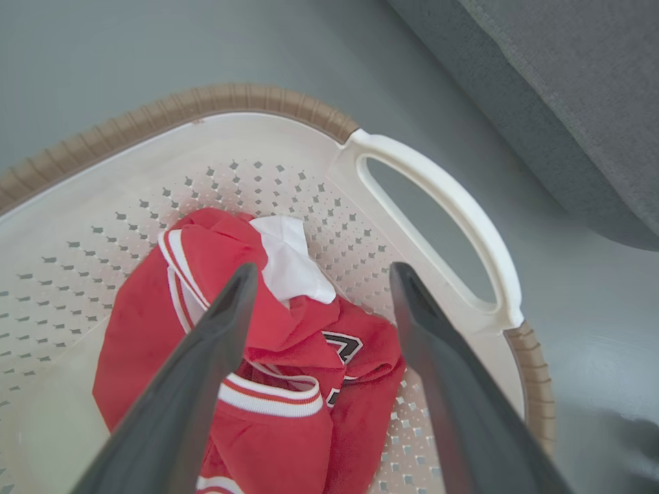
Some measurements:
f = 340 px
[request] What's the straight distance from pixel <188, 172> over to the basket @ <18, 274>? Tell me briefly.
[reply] The Euclidean distance from pixel <188, 172> to the basket @ <18, 274> measures 9.2 centimetres.
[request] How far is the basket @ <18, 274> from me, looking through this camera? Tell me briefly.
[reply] In camera coordinates, the basket @ <18, 274> has a depth of 14.5 centimetres.
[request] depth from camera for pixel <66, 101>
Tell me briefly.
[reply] The depth of pixel <66, 101> is 24.4 centimetres.
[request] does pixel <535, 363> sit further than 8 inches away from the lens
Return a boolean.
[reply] false
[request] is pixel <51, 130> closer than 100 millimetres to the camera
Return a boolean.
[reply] false
